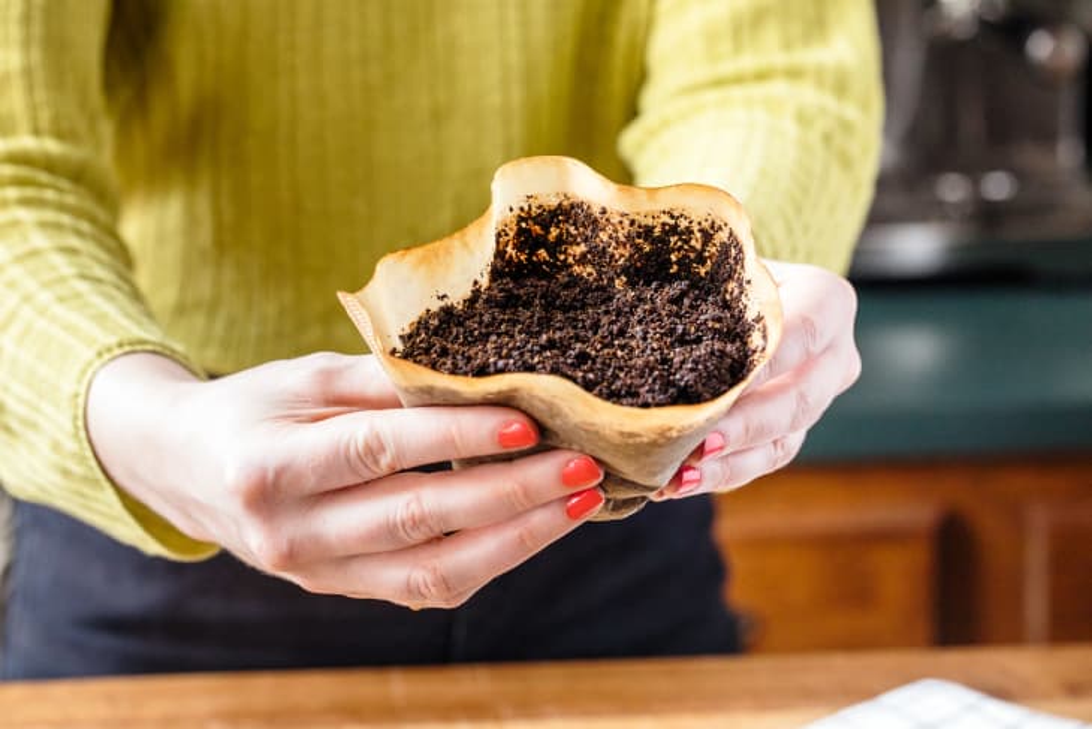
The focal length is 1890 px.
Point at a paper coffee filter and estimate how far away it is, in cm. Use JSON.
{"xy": [548, 394], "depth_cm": 57.5}
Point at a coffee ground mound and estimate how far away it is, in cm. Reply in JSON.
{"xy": [602, 306], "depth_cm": 63.5}
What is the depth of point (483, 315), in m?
0.63
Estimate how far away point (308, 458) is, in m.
0.63
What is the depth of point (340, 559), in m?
0.67
